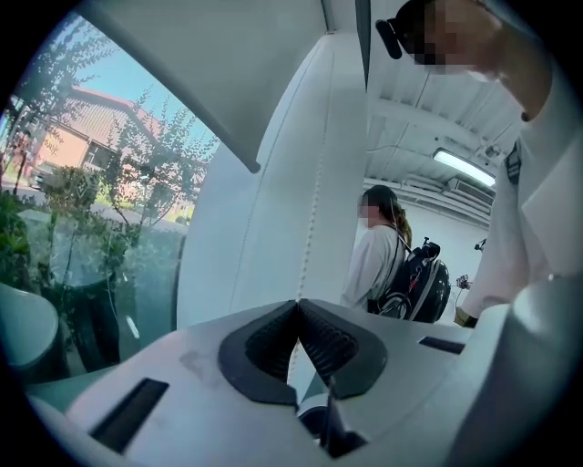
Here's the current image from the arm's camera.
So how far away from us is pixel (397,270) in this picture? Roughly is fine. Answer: 0.46 m
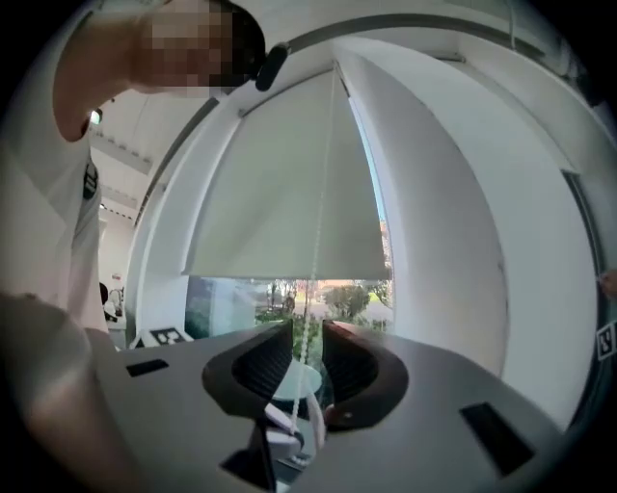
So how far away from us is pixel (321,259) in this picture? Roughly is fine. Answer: 0.28 m
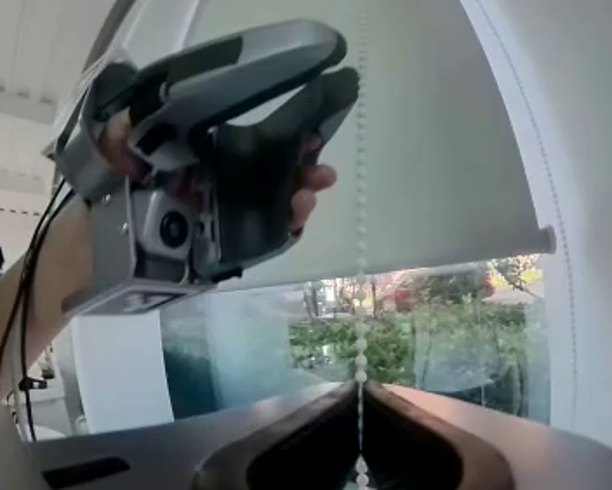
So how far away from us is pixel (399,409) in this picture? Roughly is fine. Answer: 0.08 m
